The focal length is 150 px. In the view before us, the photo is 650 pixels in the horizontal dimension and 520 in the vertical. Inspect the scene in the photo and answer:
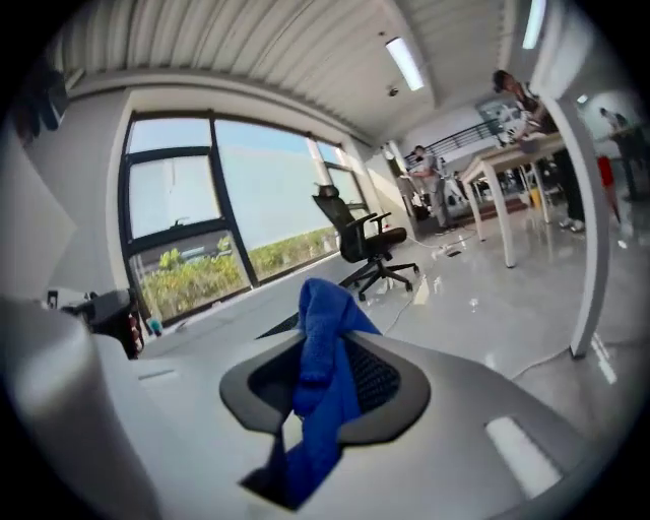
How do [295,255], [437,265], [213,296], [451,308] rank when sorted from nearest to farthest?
[451,308] < [213,296] < [437,265] < [295,255]

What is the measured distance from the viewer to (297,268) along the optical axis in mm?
1626

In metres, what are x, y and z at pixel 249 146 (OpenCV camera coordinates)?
(-0.974, -1.344, 1.534)

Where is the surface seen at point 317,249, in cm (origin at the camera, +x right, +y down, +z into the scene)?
(-14.0, -8.2, 193.6)

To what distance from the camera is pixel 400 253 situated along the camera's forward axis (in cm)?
221.6

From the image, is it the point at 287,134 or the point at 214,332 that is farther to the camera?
the point at 287,134

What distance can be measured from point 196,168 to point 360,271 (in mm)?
2121

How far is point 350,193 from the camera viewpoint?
2715mm

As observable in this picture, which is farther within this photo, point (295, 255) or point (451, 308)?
point (295, 255)

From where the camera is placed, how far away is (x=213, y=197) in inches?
46.13

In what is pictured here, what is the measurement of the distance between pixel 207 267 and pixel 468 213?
4.24 metres

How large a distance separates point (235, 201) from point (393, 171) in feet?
8.96

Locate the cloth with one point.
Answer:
(323, 335)

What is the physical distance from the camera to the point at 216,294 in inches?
42.20

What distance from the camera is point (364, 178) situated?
2834 millimetres

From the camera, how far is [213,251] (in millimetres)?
1123

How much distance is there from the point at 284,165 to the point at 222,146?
0.82 m

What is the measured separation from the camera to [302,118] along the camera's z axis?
75.44 inches
